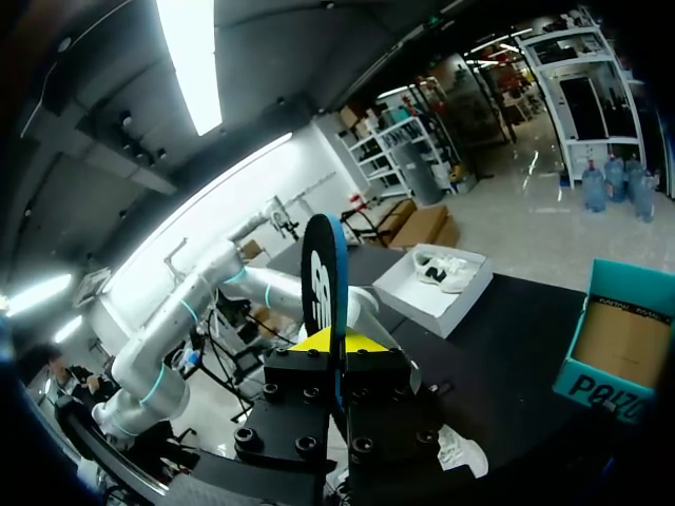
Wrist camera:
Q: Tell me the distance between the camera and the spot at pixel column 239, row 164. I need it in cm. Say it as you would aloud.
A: four hundred twenty-six centimetres
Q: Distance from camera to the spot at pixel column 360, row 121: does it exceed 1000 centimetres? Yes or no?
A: no
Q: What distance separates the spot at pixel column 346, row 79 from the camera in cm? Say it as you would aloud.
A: three hundred fifty-six centimetres
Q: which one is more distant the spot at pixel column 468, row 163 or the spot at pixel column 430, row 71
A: the spot at pixel column 430, row 71
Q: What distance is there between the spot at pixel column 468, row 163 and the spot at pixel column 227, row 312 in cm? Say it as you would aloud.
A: four hundred seventy-seven centimetres
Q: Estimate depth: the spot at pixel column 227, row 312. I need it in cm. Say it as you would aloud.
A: three hundred thirty-seven centimetres
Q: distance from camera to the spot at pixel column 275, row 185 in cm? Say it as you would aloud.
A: four hundred sixty-eight centimetres
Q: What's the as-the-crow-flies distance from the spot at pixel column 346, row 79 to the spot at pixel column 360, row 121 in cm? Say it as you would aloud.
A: one hundred six centimetres
